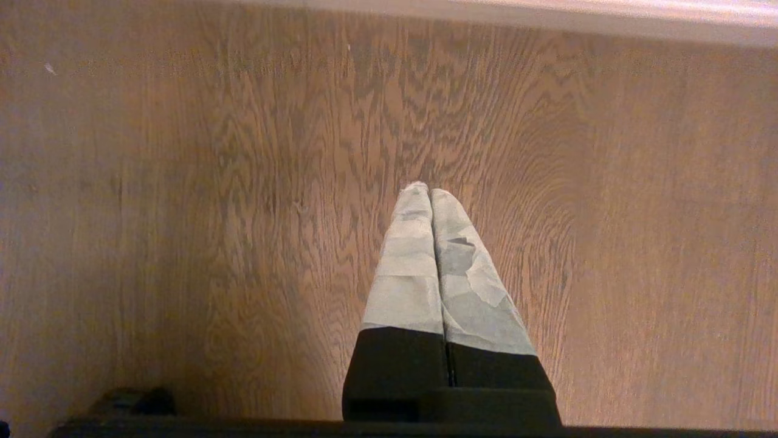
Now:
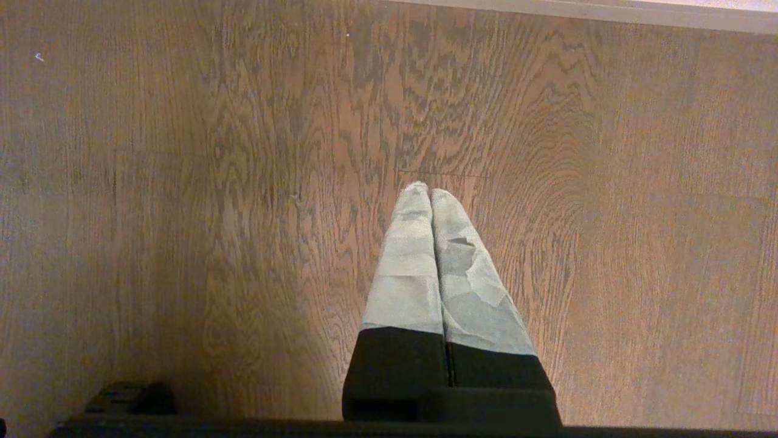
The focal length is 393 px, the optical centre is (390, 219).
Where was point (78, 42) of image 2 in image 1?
[88, 55]
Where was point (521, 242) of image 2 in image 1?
[519, 248]
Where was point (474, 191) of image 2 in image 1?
[472, 198]
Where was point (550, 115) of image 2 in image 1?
[546, 124]
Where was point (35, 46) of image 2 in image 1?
[46, 57]
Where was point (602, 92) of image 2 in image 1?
[596, 101]
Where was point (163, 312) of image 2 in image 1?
[165, 318]
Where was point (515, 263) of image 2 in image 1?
[513, 269]
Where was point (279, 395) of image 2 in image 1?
[280, 401]
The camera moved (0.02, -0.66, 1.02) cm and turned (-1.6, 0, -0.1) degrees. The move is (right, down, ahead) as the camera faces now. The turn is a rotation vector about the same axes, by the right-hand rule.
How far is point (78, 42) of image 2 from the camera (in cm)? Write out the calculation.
Match in image 1: (88, 55)
Lens distortion: small
With the camera's turn undone = (88, 55) rotated by (1.6, 0, 0.1) degrees = (85, 41)
Disparity in x = 85 − 78 = 7 px, too small to triangulate
Depth ≈ 50.3 cm
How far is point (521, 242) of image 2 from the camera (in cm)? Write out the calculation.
Match in image 1: (519, 248)
Lens distortion: small
With the camera's turn undone = (519, 248) rotated by (1.6, 0, 0.1) degrees = (519, 237)
Disparity in y = 237 − 242 = -5 px, too small to triangulate
Depth ≈ 54.6 cm
